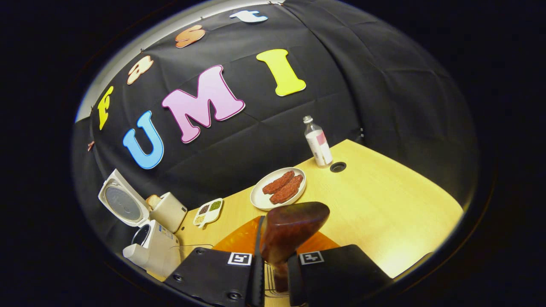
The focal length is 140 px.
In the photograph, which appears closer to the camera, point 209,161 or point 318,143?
point 318,143

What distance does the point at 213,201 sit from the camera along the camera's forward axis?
1.785 feet

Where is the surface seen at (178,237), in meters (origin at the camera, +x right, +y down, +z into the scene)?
(-0.429, 0.408, 0.391)

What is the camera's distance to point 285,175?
0.470 m

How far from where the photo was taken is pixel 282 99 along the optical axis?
22.79 inches

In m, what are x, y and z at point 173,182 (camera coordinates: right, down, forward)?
(-0.555, 0.158, 0.594)

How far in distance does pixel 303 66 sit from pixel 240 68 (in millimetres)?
308

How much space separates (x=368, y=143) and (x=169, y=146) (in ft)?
3.592

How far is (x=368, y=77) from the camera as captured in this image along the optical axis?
430 millimetres

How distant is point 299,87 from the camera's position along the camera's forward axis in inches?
22.47

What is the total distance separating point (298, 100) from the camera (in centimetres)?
59.2

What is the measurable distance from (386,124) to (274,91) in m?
0.589

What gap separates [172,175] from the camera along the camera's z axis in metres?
0.583

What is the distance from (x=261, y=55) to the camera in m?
0.487

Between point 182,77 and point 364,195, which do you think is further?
point 182,77

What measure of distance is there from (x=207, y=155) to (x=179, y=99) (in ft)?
1.141

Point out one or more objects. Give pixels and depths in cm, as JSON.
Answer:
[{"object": "wooden spoon", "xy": [294, 225], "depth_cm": 5.6}]
